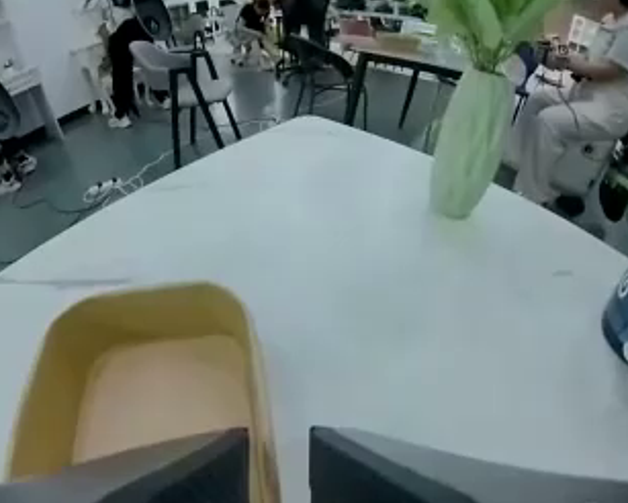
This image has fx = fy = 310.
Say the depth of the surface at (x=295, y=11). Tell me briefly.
Maybe 9ft.
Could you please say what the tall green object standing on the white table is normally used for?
Holding flowers or plants
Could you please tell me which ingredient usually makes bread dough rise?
Yeast
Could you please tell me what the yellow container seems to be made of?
Probably plastic
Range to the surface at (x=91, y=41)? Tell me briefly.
The depth is 8ft.
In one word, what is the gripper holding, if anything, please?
Nothing
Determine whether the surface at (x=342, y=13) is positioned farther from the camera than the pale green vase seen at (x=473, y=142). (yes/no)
yes
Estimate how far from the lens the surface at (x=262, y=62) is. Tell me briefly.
About 12ft from the camera.
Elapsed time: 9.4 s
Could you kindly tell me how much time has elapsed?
The elapsed time is 9.4 seconds.
